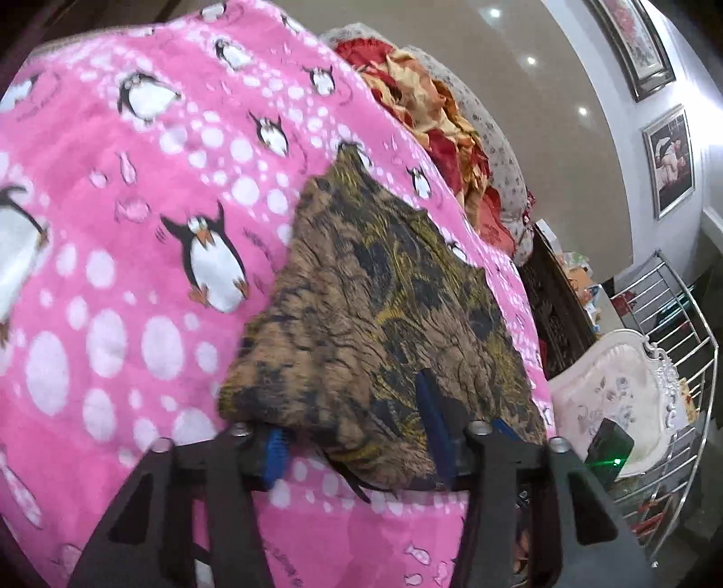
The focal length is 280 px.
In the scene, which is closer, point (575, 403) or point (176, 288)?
point (176, 288)

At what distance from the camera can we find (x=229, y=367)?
0.331ft

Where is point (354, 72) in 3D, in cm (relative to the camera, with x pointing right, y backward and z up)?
(-1.1, -28.3, 31.5)

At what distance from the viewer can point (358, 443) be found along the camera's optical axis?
0.309ft

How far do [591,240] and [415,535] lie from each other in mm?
2213

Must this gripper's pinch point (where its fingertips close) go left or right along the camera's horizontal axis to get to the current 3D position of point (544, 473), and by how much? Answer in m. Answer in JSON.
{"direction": "right", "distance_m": 0.049}

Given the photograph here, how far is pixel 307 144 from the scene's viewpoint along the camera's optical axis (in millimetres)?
227

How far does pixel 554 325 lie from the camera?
113.8 cm

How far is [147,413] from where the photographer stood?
0.220 feet

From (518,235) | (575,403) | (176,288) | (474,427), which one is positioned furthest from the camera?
(518,235)

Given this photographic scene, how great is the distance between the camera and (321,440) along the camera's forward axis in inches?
3.57

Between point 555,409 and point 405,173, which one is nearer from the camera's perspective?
point 405,173

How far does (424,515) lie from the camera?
0.436ft

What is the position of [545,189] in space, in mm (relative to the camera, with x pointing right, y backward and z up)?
(1059, -1252, 655)

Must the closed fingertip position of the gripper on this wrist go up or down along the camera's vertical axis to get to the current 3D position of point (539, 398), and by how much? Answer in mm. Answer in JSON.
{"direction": "down", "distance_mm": 168}

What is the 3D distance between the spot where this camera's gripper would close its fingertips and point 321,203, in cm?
10.9

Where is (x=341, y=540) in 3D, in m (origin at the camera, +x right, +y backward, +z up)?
(-0.009, -0.093, -0.108)

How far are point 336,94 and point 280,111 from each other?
0.092m

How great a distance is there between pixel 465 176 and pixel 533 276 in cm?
82.9

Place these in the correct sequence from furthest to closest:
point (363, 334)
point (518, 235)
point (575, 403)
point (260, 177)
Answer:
1. point (518, 235)
2. point (575, 403)
3. point (260, 177)
4. point (363, 334)

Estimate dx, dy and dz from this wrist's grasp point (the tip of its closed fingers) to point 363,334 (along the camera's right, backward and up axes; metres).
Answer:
(0.001, -0.004, 0.020)

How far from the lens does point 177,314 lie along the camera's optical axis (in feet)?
0.301

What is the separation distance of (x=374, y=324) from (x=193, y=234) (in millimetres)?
103

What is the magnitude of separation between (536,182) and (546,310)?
2.324 feet

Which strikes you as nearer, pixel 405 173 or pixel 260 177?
pixel 260 177

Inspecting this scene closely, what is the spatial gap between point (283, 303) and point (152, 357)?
2.24 inches

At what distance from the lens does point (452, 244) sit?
36.6cm
